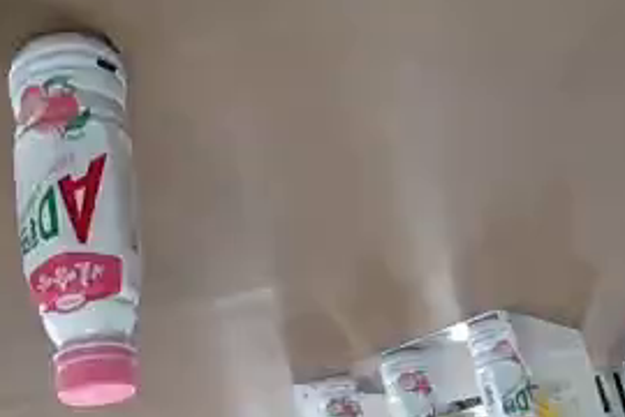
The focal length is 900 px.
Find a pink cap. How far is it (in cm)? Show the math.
Location: (93, 369)
Endpoints: (56, 374), (137, 374)
Size in pixels = 137 - 56 = 81 px
Real size: about 4.0 cm
Distance from the camera = focal length * real size / size in pixels = 900 * 4.0 / 81 = 44.4 cm
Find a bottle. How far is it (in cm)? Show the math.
Location: (68, 86)
Endpoints: (61, 36), (94, 407)
Size in pixels = sqrt((94 - 61)^2 + (407 - 36)^2) = 372 px
Real size: about 20.1 cm
Distance from the camera = focal length * real size / size in pixels = 900 * 20.1 / 372 = 48.6 cm
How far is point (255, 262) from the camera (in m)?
0.858
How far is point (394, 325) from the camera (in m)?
1.115
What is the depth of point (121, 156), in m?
0.486
